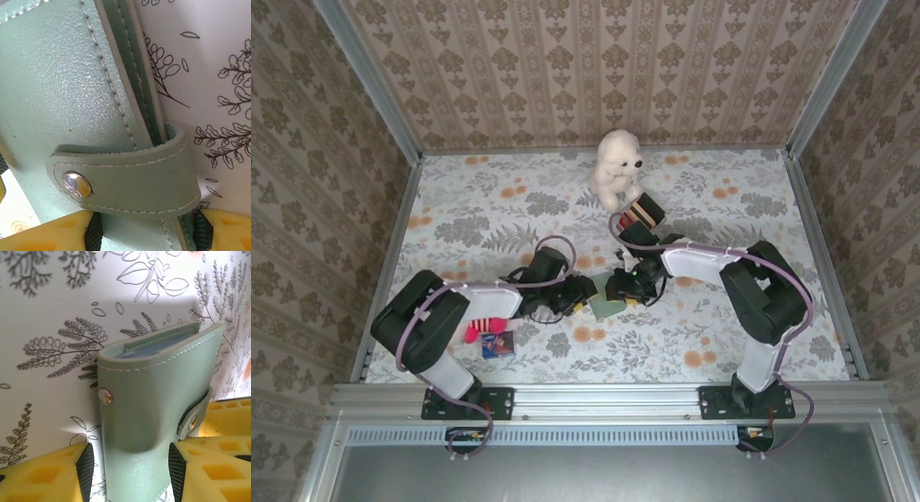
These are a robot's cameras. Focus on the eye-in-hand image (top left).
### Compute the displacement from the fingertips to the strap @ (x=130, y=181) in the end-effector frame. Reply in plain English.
Getting the fingertips onto the strap @ (x=130, y=181) requires moving 5 mm to the left, 28 mm up and 13 mm back.

